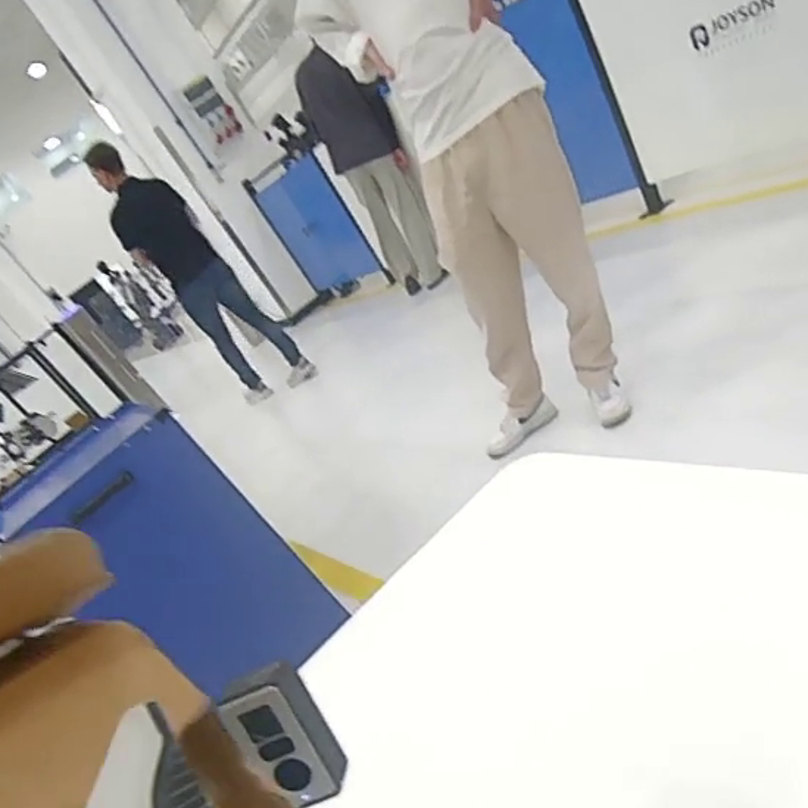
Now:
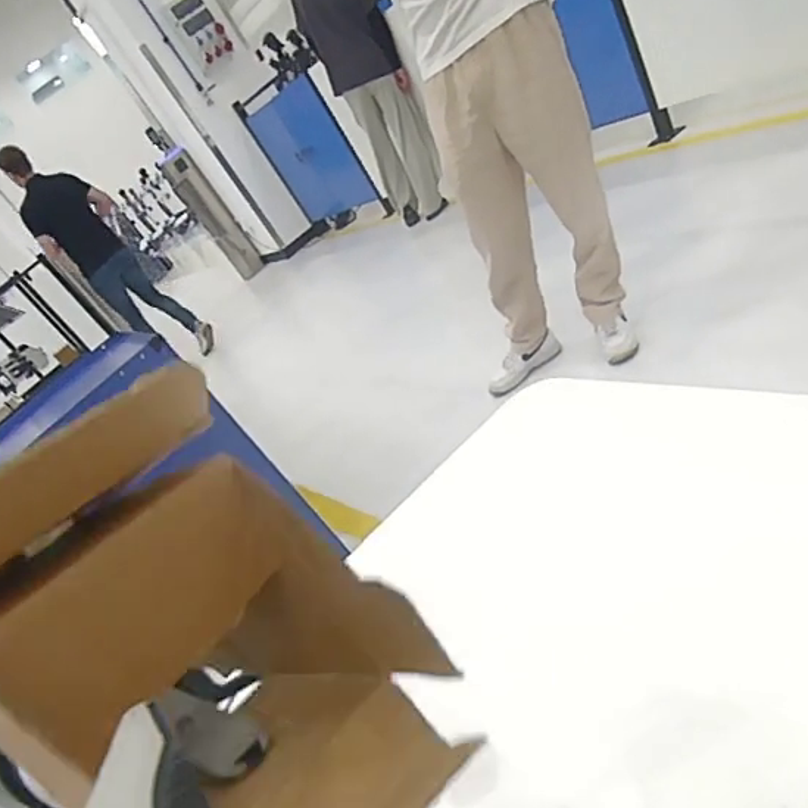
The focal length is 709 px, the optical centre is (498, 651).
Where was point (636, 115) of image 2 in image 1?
[626, 190]
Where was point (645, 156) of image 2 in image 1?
[635, 228]
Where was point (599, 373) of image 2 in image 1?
[592, 441]
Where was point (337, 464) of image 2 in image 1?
[339, 523]
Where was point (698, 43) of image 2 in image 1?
[683, 122]
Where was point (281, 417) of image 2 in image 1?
[285, 477]
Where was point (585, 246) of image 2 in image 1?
[577, 316]
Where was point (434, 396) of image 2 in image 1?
[434, 457]
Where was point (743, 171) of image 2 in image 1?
[730, 241]
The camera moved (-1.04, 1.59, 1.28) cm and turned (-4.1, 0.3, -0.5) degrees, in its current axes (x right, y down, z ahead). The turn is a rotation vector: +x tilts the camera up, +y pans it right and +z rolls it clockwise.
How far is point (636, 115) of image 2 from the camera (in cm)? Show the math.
Same point in image 1: (626, 190)
Lens distortion: too large to triangulate
Depth ≈ 326.5 cm
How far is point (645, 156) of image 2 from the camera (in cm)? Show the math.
Same point in image 1: (635, 228)
Lens distortion: small
Corrected for the turn = (635, 228) rotated by (4.1, -0.3, 0.5) degrees = (642, 158)
Parallax in x = 642 - 645 = -3 px, too small to triangulate
Depth ≈ 322.1 cm
